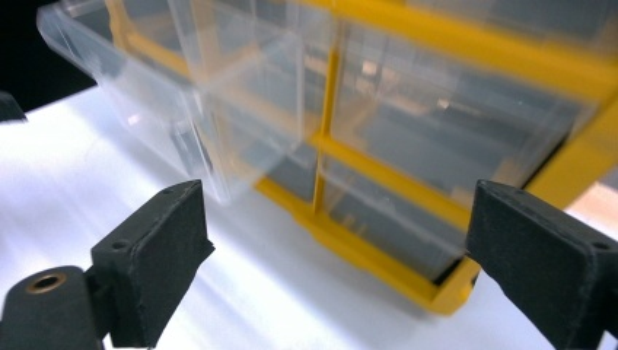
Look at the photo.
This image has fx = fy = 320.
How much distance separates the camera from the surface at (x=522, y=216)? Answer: ~3.0 inches
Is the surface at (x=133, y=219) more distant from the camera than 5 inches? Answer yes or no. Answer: no
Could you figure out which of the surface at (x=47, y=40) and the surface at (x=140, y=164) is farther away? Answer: the surface at (x=140, y=164)
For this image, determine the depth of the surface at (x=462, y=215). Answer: ~7.2 inches
